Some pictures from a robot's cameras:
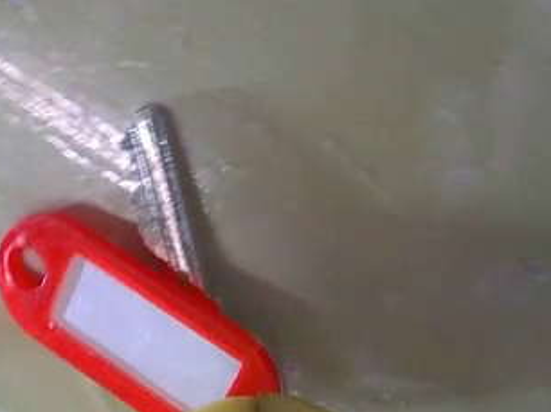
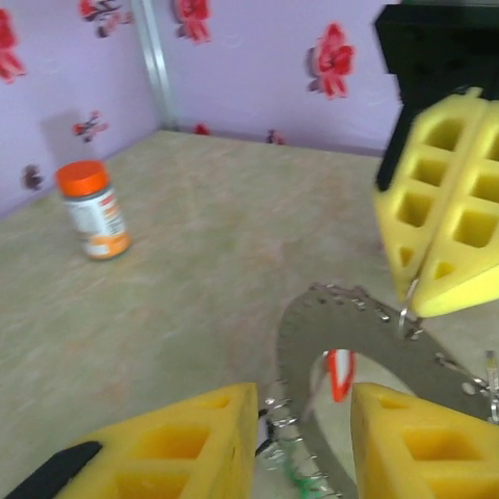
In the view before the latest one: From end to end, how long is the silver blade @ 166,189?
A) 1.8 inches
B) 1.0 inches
B) 1.0 inches
